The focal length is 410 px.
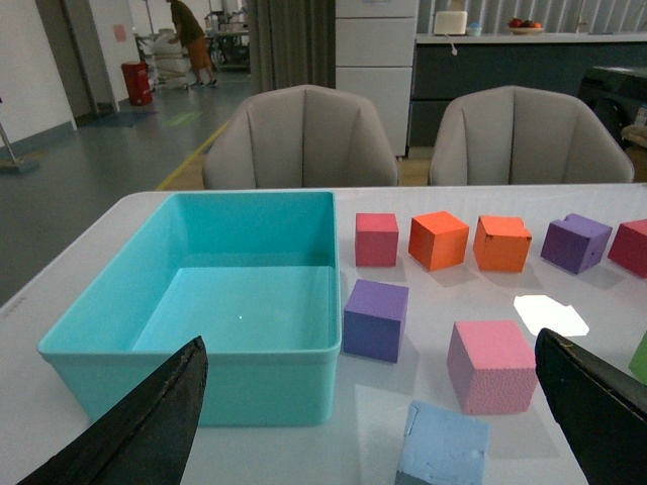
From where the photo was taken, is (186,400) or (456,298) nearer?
(186,400)

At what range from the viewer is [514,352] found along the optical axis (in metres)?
0.35

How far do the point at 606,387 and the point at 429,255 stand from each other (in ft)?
1.65

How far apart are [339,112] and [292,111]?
0.12 meters

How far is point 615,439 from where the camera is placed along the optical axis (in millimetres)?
76

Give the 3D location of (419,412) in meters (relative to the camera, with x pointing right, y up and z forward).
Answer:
(0.072, -0.123, 0.302)

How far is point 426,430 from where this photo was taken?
11.36 inches

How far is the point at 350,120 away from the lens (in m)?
1.01

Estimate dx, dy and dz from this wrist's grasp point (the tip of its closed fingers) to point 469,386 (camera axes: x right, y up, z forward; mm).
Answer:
(119, -99, 250)

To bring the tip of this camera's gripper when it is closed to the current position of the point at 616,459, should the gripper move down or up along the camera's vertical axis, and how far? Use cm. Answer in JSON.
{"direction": "down", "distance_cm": 1.9}

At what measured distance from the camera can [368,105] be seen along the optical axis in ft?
3.37

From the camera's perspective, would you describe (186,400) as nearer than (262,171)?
Yes

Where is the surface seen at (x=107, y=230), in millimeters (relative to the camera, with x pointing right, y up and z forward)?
(-383, 31, 714)

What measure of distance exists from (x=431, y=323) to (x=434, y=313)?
0.02 metres

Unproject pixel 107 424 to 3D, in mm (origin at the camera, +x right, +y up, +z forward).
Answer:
(-38, -31, 70)

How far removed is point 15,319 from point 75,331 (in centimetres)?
23.4

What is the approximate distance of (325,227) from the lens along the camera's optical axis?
598mm

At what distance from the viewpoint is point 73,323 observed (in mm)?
348

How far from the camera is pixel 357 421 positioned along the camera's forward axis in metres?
0.37

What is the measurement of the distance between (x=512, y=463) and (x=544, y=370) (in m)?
0.30

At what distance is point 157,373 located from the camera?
0.08 meters

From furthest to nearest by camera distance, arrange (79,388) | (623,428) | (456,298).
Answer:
1. (456,298)
2. (79,388)
3. (623,428)

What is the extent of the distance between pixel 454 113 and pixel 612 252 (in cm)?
57.7

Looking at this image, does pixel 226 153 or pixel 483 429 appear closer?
pixel 483 429

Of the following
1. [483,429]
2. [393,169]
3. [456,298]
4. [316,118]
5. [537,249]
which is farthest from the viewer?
[316,118]

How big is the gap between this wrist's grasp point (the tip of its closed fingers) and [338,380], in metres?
0.33

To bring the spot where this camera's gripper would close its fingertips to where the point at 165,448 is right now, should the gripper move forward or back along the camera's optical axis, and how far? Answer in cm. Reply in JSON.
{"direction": "back", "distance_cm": 2.3}
